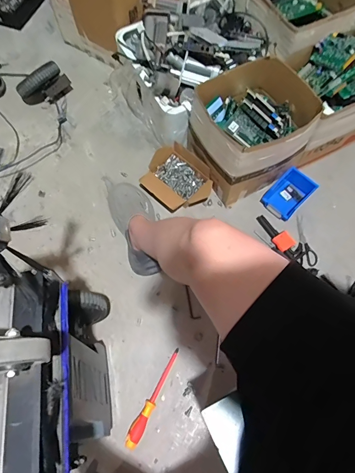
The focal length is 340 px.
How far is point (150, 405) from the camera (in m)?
0.854
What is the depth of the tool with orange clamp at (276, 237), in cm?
104.6
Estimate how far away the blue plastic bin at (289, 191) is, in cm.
107.0
